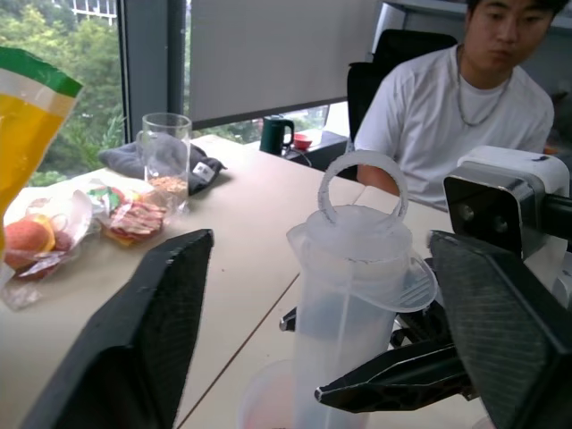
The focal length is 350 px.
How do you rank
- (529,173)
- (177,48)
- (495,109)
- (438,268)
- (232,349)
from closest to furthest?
(438,268) → (529,173) → (232,349) → (177,48) → (495,109)

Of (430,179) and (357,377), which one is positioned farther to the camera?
(430,179)

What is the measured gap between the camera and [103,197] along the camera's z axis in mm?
424

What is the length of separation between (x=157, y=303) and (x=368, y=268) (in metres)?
0.08

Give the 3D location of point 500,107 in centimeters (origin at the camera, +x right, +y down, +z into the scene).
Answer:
(54.2, -27.7, 88.9)

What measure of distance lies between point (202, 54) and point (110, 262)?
652 mm

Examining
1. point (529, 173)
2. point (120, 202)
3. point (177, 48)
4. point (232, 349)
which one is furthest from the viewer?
point (177, 48)

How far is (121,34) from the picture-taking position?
71.6cm

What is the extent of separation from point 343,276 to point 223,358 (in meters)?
0.23

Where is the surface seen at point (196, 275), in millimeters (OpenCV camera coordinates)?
(-22, 15, 87)

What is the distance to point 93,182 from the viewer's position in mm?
451

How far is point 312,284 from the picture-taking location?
0.13 m

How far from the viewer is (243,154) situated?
2.385ft

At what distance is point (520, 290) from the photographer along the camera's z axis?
0.07 m

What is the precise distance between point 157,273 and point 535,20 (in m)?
0.98

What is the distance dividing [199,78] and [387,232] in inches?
34.32

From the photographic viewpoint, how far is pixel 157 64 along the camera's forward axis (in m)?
0.73

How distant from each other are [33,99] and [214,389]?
258mm

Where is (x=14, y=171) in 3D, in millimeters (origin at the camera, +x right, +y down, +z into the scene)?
(-194, -33, 249)

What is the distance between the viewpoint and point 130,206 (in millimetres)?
428

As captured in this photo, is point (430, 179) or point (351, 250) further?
point (430, 179)

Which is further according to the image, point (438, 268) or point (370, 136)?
point (370, 136)

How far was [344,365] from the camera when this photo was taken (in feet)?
0.44
